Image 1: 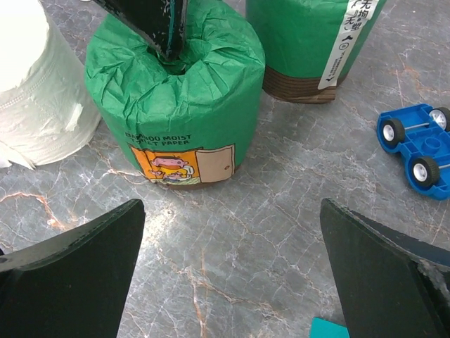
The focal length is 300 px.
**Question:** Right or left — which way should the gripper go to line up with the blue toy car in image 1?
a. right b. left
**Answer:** a

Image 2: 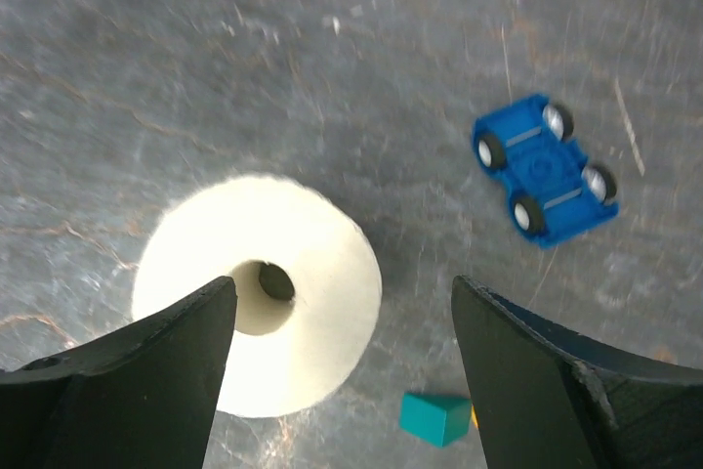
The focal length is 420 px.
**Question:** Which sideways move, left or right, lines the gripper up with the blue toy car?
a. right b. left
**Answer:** a

